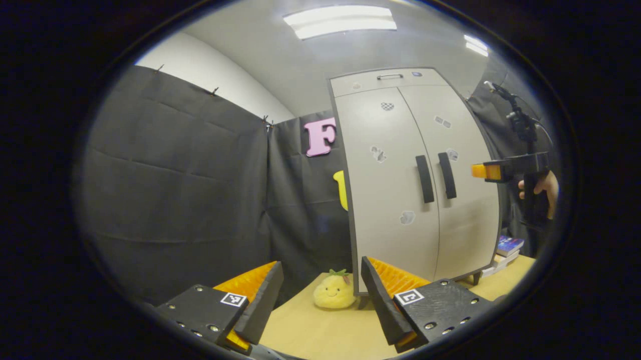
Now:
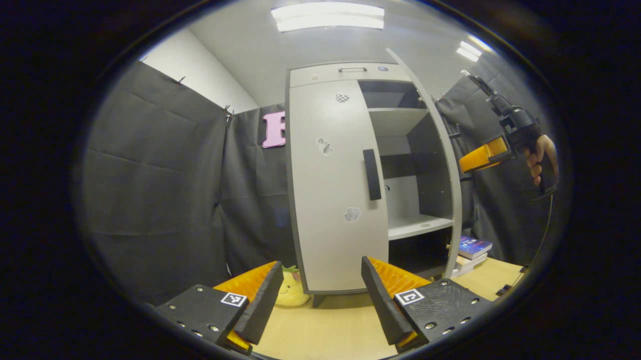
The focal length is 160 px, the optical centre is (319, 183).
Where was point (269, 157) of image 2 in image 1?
[314, 165]
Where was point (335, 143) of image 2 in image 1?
[387, 151]
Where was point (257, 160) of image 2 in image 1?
[302, 169]
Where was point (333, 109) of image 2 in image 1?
[381, 117]
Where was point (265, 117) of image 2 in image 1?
[306, 126]
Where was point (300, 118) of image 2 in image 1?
[350, 126]
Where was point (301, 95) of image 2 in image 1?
[348, 105]
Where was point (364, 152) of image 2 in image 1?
[417, 158]
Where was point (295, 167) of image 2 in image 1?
[352, 175]
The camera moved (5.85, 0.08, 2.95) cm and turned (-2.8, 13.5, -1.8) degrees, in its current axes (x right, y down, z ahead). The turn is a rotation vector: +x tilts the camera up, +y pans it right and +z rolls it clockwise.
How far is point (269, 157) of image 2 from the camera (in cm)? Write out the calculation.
Match in image 1: (314, 165)
Lens distortion: small
Corrected for the turn = (314, 165) rotated by (2.8, -13.5, 1.8) degrees = (276, 155)
Parallax in x = 276 - 269 = 7 px, too small to triangulate
Estimated depth ≈ 107.0 cm
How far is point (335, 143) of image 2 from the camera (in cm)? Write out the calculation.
Match in image 1: (387, 151)
Lens distortion: too large to triangulate
Estimated depth ≈ 45.9 cm
